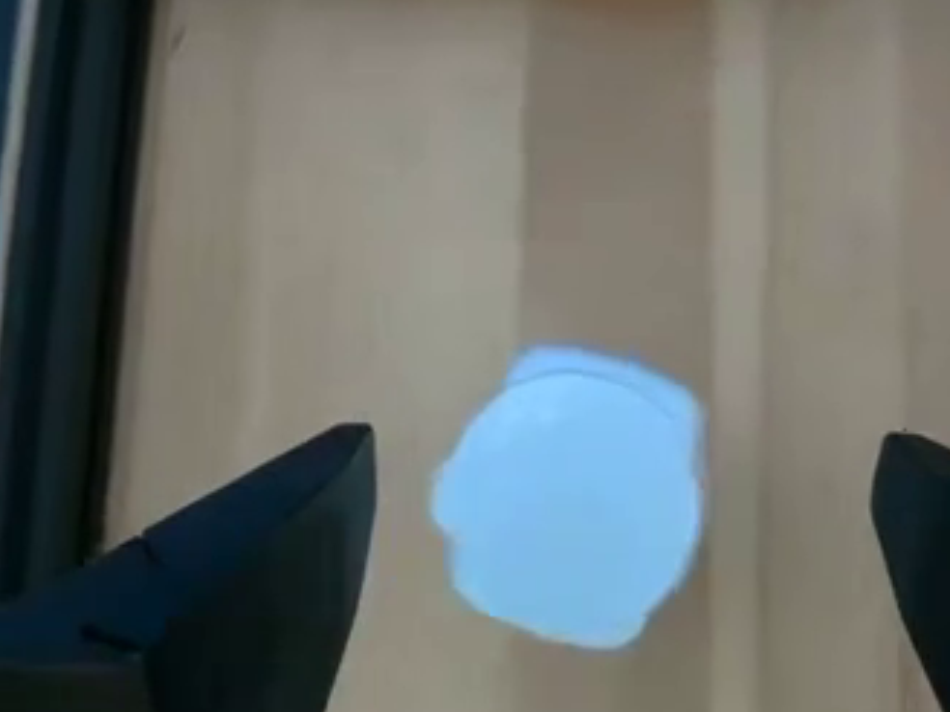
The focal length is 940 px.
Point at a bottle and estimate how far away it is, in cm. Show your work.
Location: (574, 493)
Edge pixels: (457, 444), (696, 546)
Apparent size = sqrt((696 - 457)^2 + (546 - 444)^2) = 260 px
Physical size: about 3.8 cm
Distance = focal length * physical size / apparent size = 940 * 3.8 / 260 = 13.7 cm
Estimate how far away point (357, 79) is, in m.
0.238
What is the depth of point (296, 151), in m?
0.236
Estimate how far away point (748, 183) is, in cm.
22.9
